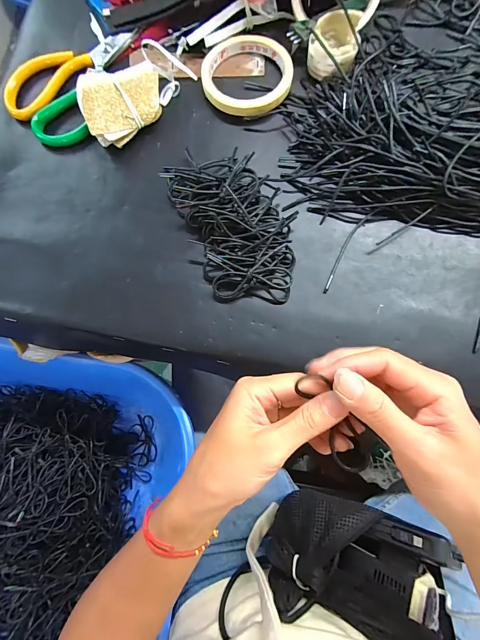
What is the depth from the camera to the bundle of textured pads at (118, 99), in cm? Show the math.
Edge pixels: (120, 70), (120, 148)
Physical size parallel to the image plane ≈ 7.8 cm
Size in pixels = 148 - 70 = 78 px
Focal length ≈ 300 px
Distance from the camera = focal length × physical size / size in pixels = 300 × 7.8 / 78 = 30.0 cm
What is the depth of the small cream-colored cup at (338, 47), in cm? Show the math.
Edge pixels: (333, 10), (333, 75)
Physical size parallel to the image plane ≈ 6.6 cm
Size in pixels = 75 - 10 = 65 px
Distance from the camera = focal length × physical size / size in pixels = 300 × 6.6 / 65 = 30.5 cm
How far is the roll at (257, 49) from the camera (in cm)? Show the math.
Edge pixels: (200, 76), (293, 76)
Physical size parallel to the image plane ≈ 9.7 cm
Size in pixels = 293 - 200 = 93 px
Distance from the camera = focal length × physical size / size in pixels = 300 × 9.7 / 93 = 31.3 cm
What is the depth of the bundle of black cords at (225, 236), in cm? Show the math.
Edge pixels: (213, 160), (278, 304)
Physical size parallel to the image plane ≈ 14.8 cm
Size in pixels = √((278 - 213)² + (304 - 160)²) = 158 px
Distance from the camera = focal length × physical size / size in pixels = 300 × 14.8 / 158 = 28.1 cm
